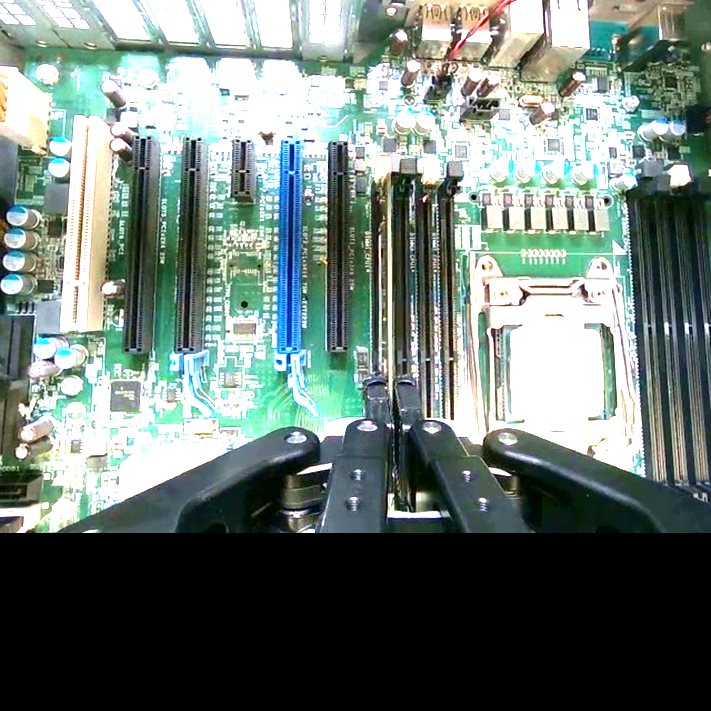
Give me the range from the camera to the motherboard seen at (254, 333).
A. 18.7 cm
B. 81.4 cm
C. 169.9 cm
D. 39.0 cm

A

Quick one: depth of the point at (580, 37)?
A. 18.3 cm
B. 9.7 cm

A

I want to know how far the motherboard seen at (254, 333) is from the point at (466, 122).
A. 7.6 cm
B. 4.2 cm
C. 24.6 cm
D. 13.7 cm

D

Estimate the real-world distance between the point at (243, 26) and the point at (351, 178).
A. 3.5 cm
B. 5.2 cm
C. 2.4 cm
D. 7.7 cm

D

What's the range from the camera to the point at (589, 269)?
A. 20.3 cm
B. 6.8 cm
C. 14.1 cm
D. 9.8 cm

A

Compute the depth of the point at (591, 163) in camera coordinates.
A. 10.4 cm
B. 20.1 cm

B

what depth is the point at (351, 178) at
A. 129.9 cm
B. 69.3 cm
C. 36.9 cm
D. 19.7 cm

D

